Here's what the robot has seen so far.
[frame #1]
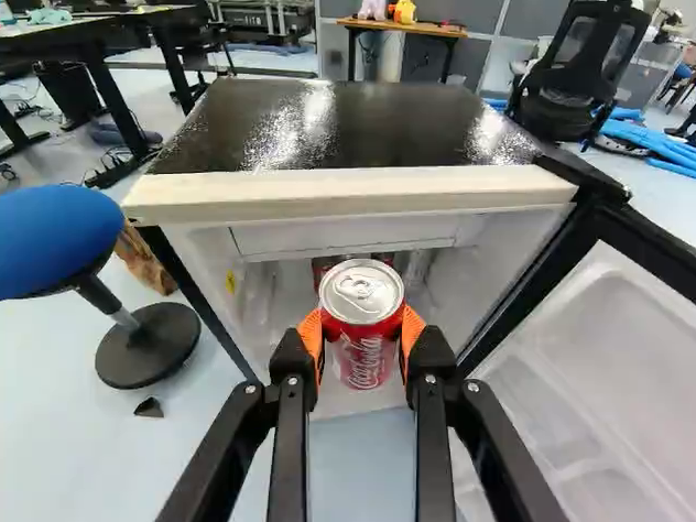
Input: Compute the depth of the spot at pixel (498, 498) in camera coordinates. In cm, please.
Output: 8.6
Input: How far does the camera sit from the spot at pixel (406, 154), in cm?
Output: 30.2
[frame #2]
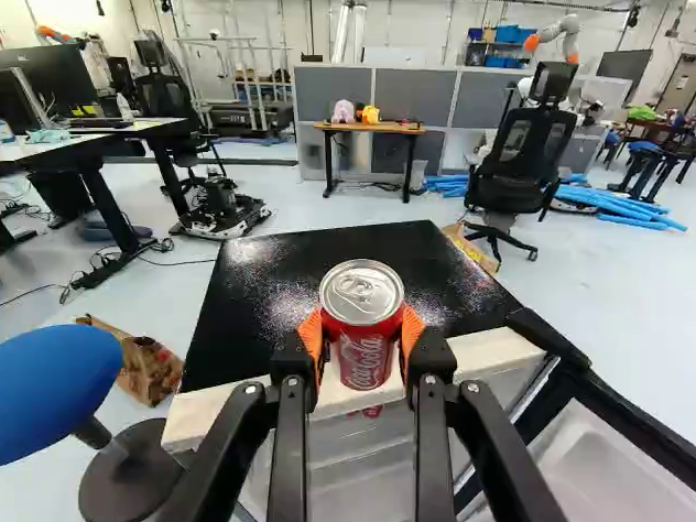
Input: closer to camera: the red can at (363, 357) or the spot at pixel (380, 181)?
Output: red can at (363, 357)
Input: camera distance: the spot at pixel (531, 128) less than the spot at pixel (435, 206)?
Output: yep
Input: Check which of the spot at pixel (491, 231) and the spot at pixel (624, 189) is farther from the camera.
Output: spot at pixel (624, 189)
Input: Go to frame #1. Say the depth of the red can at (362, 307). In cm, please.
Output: 15.6
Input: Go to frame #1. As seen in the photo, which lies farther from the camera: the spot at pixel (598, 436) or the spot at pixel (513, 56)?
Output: spot at pixel (513, 56)
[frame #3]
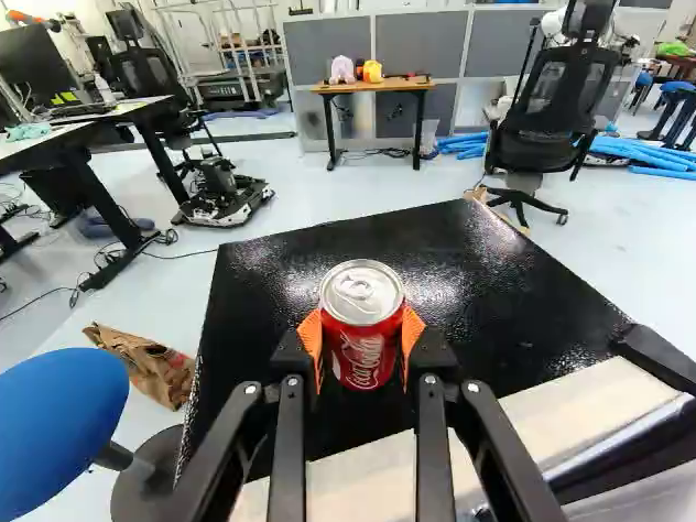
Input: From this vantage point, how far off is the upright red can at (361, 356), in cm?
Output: 17.0
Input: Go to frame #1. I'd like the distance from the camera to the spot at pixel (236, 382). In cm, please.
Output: 85.2
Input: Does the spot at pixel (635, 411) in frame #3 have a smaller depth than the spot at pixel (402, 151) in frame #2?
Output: yep
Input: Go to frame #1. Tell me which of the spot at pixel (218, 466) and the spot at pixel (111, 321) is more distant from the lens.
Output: spot at pixel (111, 321)
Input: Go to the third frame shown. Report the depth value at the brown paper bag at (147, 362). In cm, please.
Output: 91.6
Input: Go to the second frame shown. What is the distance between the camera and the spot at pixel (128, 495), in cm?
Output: 71.9
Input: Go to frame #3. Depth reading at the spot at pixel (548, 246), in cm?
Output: 160.7
